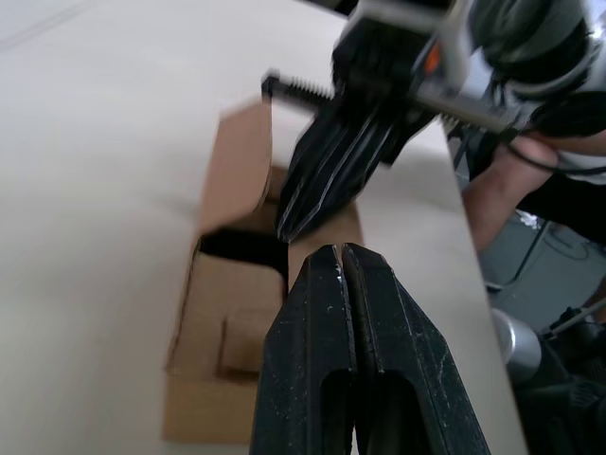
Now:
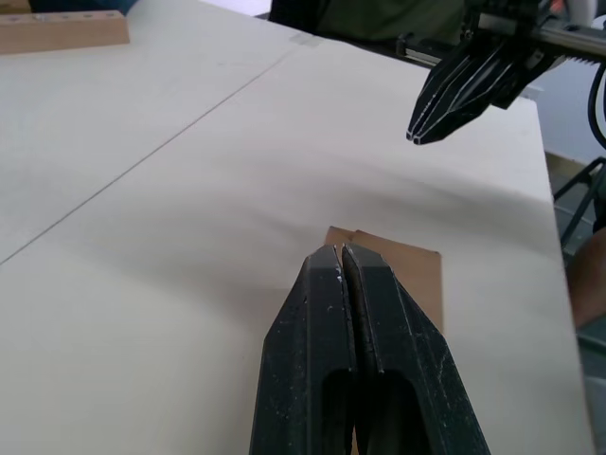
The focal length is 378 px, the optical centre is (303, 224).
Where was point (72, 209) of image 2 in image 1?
out of view
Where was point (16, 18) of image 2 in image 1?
out of view
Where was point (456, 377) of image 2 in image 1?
on the gripper
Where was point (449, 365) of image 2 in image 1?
on the gripper
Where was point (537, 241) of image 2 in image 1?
[438, 180]
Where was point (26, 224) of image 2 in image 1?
out of view
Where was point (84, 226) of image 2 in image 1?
out of view
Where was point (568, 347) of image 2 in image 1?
[476, 280]
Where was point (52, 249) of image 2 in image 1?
out of view
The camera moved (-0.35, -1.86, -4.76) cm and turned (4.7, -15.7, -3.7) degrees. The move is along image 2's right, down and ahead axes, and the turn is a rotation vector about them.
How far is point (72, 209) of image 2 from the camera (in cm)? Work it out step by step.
Match in image 1: out of view, so can't triangulate
Depth ≈ 29.8 cm
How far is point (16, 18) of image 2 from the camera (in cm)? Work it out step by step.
Match in image 1: out of view, so can't triangulate
Depth ≈ 45.6 cm
